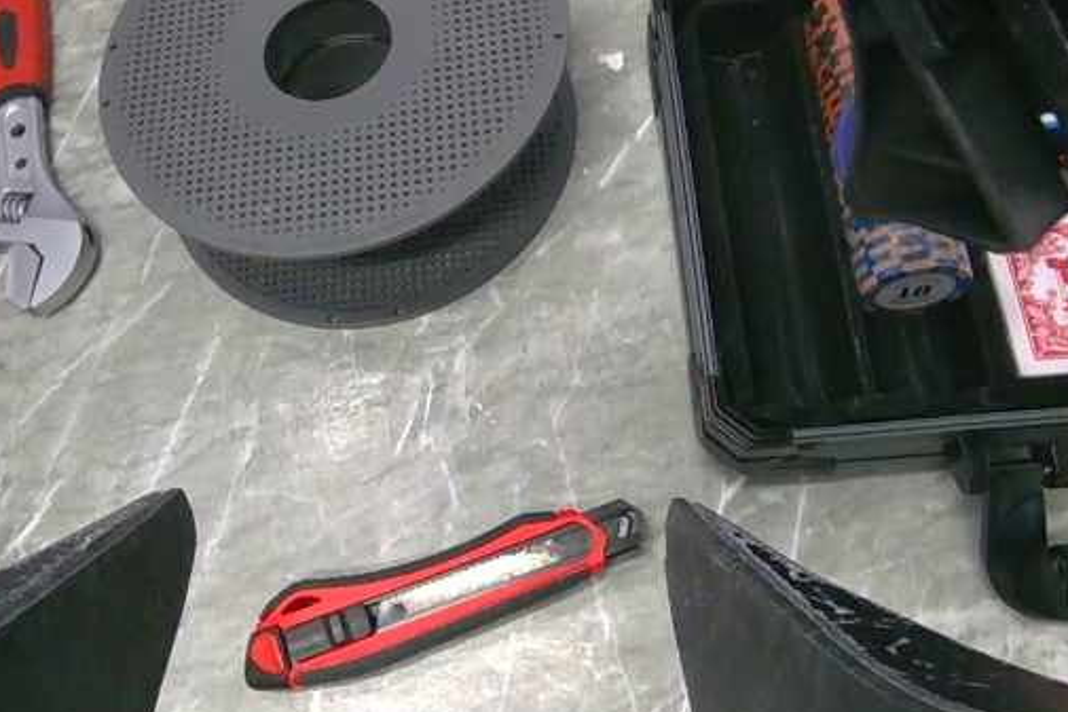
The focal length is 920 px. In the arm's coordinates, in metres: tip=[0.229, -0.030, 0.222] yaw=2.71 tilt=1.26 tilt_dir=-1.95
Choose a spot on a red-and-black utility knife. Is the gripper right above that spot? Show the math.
Red-and-black utility knife: at (343, 626)
Going straight down, the gripper lands at: (522, 657)
Offset right in the picture ≈ -0.065 m
Offset up in the picture ≈ 0.010 m
Picture right, in the arm's axes = (cos(yaw), sin(yaw)) = (cos(2.71), sin(2.71)) = (-0.908, 0.418)
Picture up, in the arm's axes = (-sin(yaw), cos(yaw)) = (-0.418, -0.908)
Move = offset right * picture right + offset up * picture up = -0.065 * (-0.908, 0.418) + 0.010 * (-0.418, -0.908) = (0.055, -0.036) m
Goal = tip + move = (0.229, -0.030) + (0.055, -0.036) = (0.284, -0.066) m
Distance to move = sqrt(0.055^2 + (-0.036)^2) = 0.066 m
Lined up (within 0.02 m)? 0.066 >= 0.02, so no
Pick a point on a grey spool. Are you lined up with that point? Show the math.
Grey spool: at (263, 151)
Going straight down, the gripper lands at: (522, 657)
Offset right in the picture ≈ -0.096 m
Offset up in the picture ≈ 0.187 m
Picture right, in the arm's axes = (cos(yaw), sin(yaw)) = (cos(2.71), sin(2.71)) = (-0.908, 0.418)
Picture up, in the arm's axes = (-sin(yaw), cos(yaw)) = (-0.418, -0.908)
Move = offset right * picture right + offset up * picture up = -0.096 * (-0.908, 0.418) + 0.187 * (-0.418, -0.908) = (0.009, -0.210) m
Goal = tip + move = (0.229, -0.030) + (0.009, -0.210) = (0.238, -0.240) m
Distance to move = sqrt(0.009^2 + (-0.210)^2) = 0.210 m
Lined up (within 0.02 m)? 0.210 >= 0.02, so no
